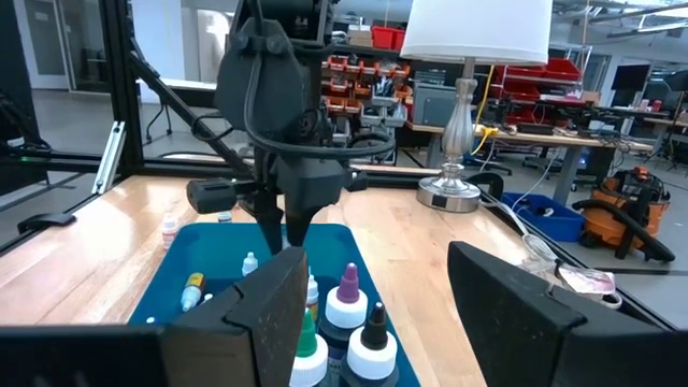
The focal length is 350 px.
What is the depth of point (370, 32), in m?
2.069
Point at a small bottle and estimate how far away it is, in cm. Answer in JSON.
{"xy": [191, 294], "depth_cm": 34.9}
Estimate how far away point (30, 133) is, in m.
0.734
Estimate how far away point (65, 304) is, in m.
0.343
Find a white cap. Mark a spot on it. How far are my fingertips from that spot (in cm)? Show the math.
Where the fingertips would meet: at (378, 254), depth ≈ 10.9 cm
White cap: at (371, 363), depth ≈ 18.8 cm
Forward = object depth − fingertip depth = 18.8 − 10.9 = 7.9 cm
Right of the fingertips ≈ 0.4 cm
Down from the fingertips ≈ 7.3 cm
Total distance = √(forward² + right² + down²) = √(7.9² + 0.4² + 7.3²) = 10.8 cm
